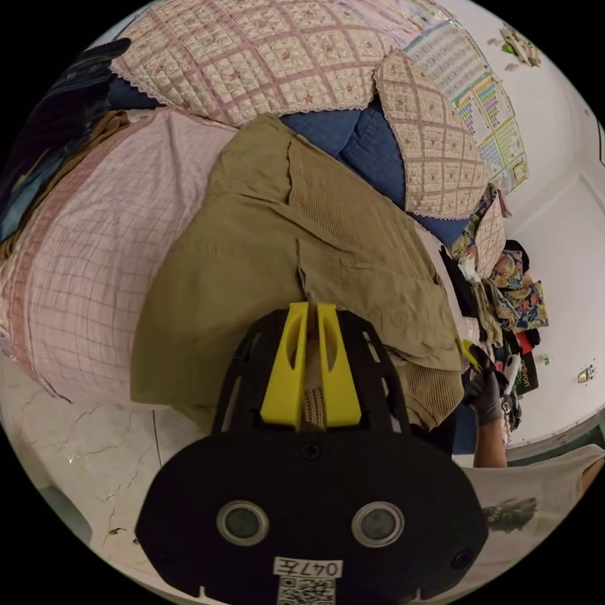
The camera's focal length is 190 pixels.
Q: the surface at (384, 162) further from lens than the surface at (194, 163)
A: Yep
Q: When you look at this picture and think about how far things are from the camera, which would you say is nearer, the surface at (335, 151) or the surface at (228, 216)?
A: The surface at (228, 216)
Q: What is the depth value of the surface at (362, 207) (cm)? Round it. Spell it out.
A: One hundred eight centimetres
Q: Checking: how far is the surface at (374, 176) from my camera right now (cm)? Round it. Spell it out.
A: One hundred thirty-four centimetres
